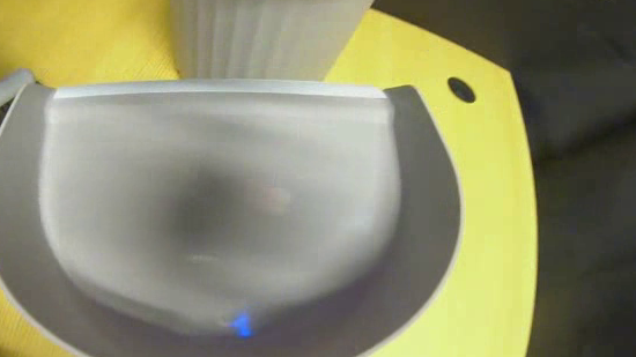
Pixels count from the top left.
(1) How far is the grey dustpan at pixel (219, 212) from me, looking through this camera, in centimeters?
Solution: I'd say 15.9 cm.
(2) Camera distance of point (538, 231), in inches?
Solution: The camera is 18.8 in from point (538, 231).
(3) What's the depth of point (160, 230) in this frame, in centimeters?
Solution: Close to 15.0 cm.
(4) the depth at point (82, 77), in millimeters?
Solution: Approximately 367 mm.
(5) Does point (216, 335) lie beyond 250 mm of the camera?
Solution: No.
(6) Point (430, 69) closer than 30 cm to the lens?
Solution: No.
